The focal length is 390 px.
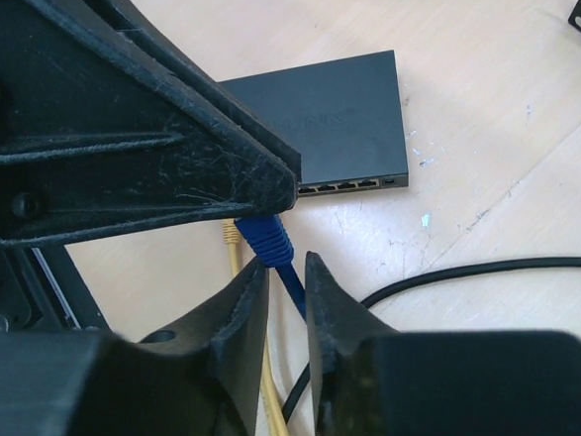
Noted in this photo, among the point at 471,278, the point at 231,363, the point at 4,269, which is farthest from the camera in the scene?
the point at 4,269

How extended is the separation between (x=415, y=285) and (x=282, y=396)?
0.368 feet

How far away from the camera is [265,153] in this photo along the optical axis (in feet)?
0.35

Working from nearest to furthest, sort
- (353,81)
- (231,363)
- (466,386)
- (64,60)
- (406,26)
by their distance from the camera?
1. (466,386)
2. (231,363)
3. (64,60)
4. (353,81)
5. (406,26)

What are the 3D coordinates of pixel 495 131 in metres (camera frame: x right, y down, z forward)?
(0.143, -0.061, 0.267)

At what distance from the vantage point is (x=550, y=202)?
245 mm

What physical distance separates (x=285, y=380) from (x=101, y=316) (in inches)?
6.14

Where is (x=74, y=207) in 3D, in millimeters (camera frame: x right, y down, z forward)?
(-59, -3, 107)

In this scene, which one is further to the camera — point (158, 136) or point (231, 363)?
point (158, 136)

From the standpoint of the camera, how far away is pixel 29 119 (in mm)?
97

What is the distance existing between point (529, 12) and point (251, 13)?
9.09 inches

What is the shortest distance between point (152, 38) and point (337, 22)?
10.45 inches

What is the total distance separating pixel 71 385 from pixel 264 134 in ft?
0.30

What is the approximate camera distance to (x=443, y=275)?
247 mm

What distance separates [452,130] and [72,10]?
9.94 inches

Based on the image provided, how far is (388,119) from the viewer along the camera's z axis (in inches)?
10.44

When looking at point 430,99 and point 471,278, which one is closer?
point 471,278

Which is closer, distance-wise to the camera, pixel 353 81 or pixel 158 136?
pixel 158 136

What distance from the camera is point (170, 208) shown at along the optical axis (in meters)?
0.11

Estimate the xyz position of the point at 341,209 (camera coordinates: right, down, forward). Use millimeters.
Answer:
(37, -6, 281)

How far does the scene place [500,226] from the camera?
9.79 inches

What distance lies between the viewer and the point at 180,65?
106mm

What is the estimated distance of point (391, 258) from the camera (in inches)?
10.31
